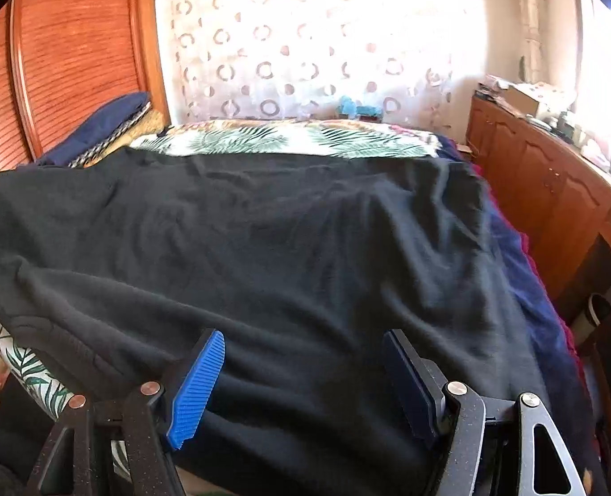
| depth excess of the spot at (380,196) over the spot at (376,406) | 0.102 meters |
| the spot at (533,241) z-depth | 1.053 meters |
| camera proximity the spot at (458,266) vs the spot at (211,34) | The spot at (458,266) |
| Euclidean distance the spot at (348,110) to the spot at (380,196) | 1.874 meters |
